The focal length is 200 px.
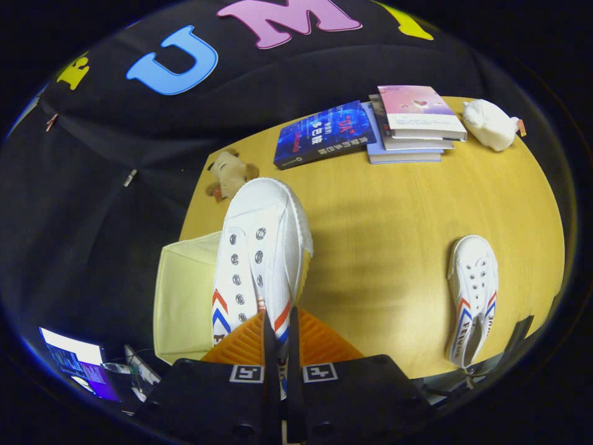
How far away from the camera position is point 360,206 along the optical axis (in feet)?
1.28

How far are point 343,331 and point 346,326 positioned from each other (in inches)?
0.50

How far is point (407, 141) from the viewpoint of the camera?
13.22 inches

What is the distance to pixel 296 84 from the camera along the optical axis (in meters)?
0.54

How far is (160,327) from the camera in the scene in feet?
0.91

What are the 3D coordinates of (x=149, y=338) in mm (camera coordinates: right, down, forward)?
(-727, 662, 646)

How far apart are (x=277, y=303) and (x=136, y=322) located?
1.04 metres

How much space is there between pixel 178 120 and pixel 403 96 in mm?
834

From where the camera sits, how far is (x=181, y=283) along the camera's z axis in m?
0.35

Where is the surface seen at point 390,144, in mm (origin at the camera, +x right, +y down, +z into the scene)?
(197, -187, 360)

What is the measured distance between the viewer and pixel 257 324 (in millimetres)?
111

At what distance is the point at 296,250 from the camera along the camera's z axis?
13.6cm

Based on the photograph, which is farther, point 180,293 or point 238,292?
point 180,293

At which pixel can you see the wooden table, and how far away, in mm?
(389,222), 346 mm

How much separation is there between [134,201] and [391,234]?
1098 millimetres

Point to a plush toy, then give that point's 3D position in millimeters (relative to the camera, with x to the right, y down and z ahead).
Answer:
(230,172), at (-191, -169, 554)

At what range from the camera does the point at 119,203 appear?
71.6cm

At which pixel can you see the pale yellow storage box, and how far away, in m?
[186, 303], 0.349 m

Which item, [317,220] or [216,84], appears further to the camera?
[216,84]

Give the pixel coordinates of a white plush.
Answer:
(491,123)

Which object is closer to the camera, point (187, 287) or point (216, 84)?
point (187, 287)
